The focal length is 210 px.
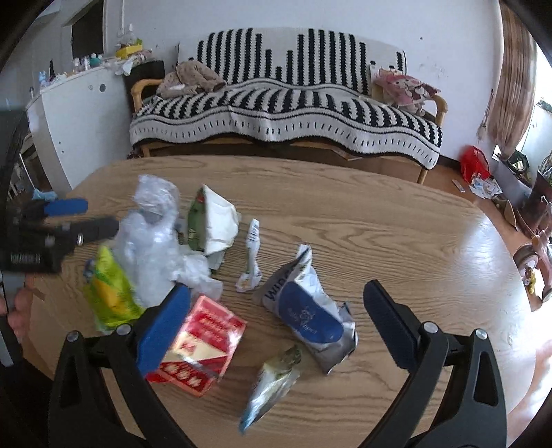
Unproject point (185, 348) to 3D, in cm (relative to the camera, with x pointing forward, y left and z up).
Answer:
(14.5, 7.8, -10.4)

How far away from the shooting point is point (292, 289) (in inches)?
6.89

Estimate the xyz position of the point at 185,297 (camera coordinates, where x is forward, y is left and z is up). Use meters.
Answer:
(0.098, 0.048, -0.037)

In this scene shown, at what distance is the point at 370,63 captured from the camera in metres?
0.962

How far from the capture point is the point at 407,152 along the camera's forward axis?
2.666 feet

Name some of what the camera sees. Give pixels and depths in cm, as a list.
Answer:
- open white-and-green bag (213, 224): 21.5 cm
- wooden table (345, 214): 32.5 cm
- blue-and-white wipes packet (307, 310): 16.3 cm
- small crumpled foil wrapper (272, 382): 15.2 cm
- twisted wrapper (252, 255): 25.4 cm
- red carton (203, 338): 15.9 cm

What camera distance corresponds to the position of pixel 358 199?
1.169 ft

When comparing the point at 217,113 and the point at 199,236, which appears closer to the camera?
the point at 199,236

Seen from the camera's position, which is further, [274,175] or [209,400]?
[274,175]

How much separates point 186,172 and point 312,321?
1.264 ft

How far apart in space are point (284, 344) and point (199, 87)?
123.9 centimetres

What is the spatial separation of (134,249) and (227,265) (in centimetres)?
11.6

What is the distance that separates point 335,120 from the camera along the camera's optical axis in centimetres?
78.7

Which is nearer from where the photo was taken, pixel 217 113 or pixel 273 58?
pixel 217 113

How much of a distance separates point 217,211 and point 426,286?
285 millimetres

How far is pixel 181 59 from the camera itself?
1038mm

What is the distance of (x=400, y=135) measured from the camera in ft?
2.531

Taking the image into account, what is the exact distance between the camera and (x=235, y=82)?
1.110m
